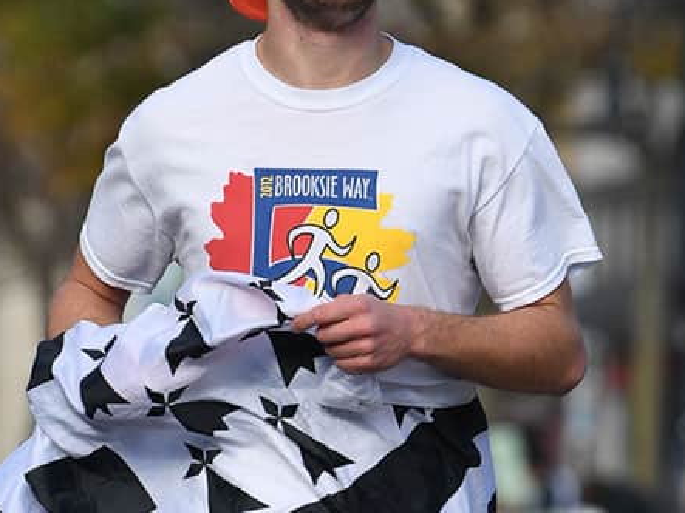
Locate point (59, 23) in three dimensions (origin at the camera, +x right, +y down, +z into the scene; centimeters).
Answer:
(-215, -177, 2472)

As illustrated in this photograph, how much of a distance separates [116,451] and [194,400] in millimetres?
135

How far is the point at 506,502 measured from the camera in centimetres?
2688

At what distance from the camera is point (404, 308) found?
4.25 meters

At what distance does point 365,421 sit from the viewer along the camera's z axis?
439 centimetres

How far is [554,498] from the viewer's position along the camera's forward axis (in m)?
30.1

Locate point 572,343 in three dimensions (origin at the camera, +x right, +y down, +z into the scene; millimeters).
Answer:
(317, 120, 4478)

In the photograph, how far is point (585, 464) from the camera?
37.7m

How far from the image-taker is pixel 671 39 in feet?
89.9

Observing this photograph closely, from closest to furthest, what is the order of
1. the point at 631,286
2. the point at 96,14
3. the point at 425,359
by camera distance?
the point at 425,359
the point at 96,14
the point at 631,286

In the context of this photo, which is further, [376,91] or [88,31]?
[88,31]

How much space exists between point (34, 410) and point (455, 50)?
72.2ft

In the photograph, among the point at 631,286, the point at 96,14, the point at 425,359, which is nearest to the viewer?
the point at 425,359

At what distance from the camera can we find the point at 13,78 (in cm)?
2639

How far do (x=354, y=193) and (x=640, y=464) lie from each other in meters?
23.9

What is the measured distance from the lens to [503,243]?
175 inches

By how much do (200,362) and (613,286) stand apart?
4365 cm

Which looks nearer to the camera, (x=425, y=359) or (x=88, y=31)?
(x=425, y=359)

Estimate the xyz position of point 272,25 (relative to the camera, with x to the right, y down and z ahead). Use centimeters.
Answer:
(-10, -33, 458)

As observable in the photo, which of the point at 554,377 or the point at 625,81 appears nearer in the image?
the point at 554,377

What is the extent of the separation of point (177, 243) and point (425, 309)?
1.58 ft

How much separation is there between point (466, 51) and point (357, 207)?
71.9 feet

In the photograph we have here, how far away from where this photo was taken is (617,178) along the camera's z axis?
47268 mm
